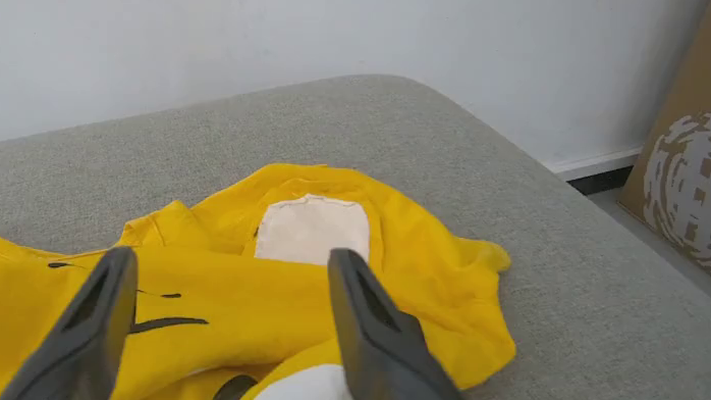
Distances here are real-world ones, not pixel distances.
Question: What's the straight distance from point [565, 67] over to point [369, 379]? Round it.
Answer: approx. 75cm

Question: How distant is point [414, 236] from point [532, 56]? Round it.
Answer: approx. 53cm

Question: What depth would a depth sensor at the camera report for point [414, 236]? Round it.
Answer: approx. 27cm

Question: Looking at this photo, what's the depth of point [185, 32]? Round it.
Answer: approx. 51cm

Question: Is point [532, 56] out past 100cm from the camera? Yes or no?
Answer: no

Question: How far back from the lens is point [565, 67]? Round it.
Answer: approx. 75cm

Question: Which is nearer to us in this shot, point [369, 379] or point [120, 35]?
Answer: point [369, 379]

